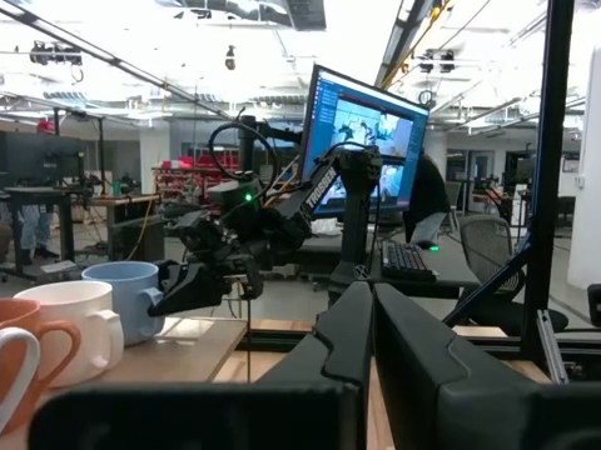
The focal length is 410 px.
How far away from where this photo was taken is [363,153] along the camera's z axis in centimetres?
76.2

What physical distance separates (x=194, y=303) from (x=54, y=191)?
3.673m

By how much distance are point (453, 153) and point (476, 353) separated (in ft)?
16.940

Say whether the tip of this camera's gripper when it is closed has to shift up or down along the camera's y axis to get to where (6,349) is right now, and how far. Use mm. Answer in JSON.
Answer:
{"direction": "down", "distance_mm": 70}

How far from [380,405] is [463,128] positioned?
474.4 centimetres

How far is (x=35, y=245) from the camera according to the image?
12.452ft

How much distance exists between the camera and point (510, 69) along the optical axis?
4.327m

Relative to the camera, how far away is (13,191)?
3.520 meters

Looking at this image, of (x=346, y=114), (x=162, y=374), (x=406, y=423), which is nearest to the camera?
(x=406, y=423)

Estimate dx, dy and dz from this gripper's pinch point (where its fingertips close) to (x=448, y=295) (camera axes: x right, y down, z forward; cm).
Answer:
(40.8, 18.4, 102.4)

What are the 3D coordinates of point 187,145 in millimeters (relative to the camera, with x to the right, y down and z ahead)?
(-1347, -955, 5011)

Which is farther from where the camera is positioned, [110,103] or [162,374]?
[110,103]

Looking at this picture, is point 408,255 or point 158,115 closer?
point 408,255

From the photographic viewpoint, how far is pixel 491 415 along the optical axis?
41 millimetres

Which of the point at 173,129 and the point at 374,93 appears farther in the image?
the point at 173,129

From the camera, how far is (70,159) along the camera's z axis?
3.745 meters

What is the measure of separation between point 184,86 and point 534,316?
4.852 m

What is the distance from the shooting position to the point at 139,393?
36 millimetres

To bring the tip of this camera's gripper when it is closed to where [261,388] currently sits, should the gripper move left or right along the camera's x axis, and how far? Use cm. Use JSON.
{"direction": "left", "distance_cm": 2.3}

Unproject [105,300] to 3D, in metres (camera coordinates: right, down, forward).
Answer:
(-0.196, 0.077, 0.427)

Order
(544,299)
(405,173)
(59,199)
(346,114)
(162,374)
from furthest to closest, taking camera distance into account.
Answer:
(59,199) → (405,173) → (346,114) → (544,299) → (162,374)

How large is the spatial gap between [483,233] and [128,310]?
91.52 inches

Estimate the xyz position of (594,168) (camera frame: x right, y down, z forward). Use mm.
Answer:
(2587, -504, 3341)

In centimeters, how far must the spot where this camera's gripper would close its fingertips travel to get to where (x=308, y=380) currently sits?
5.4

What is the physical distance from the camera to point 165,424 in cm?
3.7

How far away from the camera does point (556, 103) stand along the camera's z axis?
699 millimetres

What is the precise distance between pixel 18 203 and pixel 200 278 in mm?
3777
